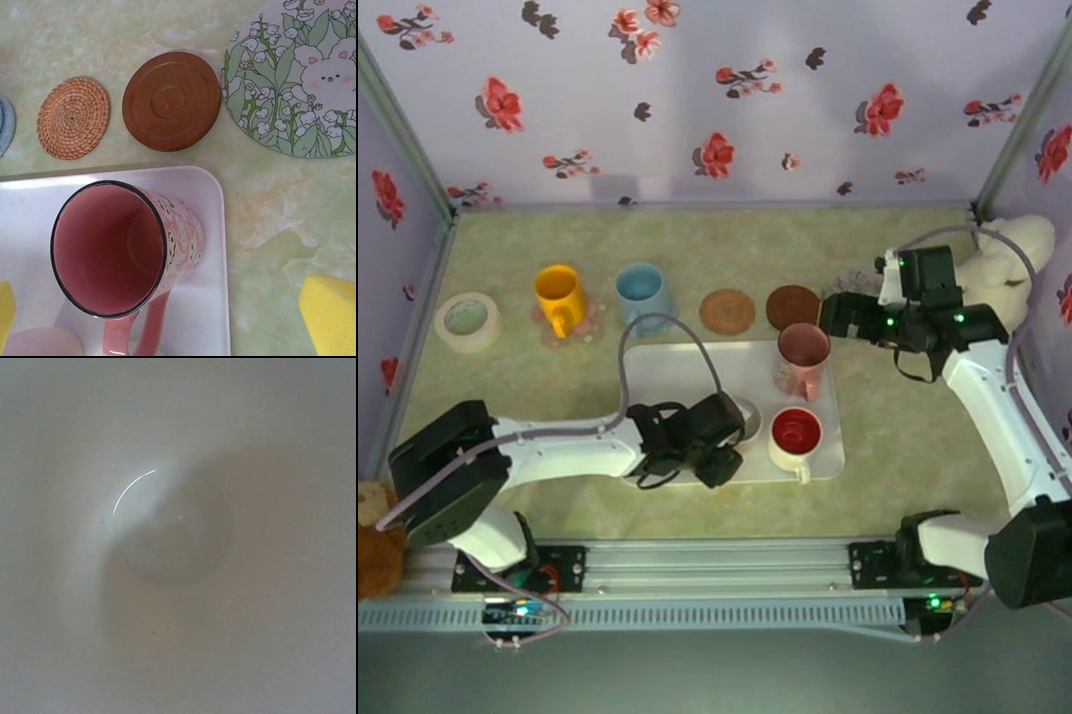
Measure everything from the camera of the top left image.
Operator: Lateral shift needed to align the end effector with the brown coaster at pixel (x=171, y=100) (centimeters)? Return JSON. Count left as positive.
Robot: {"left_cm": -2}
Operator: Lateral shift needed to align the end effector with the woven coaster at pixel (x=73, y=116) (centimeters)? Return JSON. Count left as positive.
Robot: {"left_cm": 10}
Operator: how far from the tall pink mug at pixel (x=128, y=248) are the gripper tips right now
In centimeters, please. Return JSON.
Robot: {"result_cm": 21}
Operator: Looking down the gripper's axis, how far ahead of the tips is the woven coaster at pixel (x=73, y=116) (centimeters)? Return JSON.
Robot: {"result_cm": 29}
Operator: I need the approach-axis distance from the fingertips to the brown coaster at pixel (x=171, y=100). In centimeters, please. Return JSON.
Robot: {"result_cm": 25}
